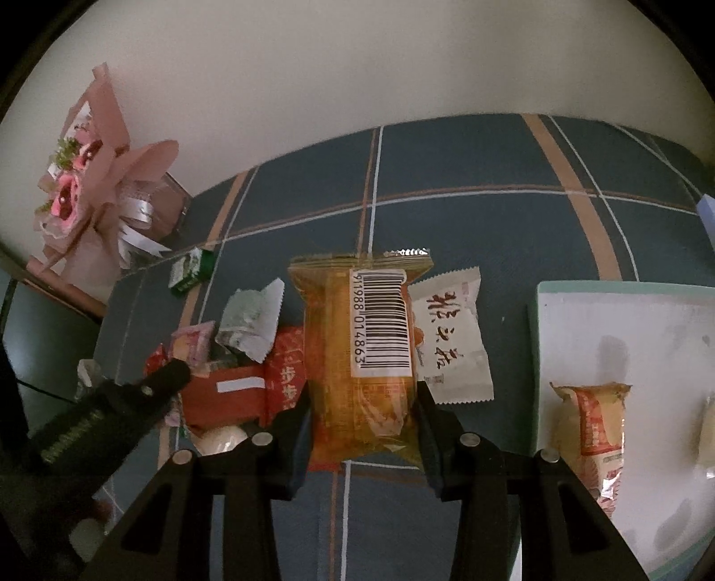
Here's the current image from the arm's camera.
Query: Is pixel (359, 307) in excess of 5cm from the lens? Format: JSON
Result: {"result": true}
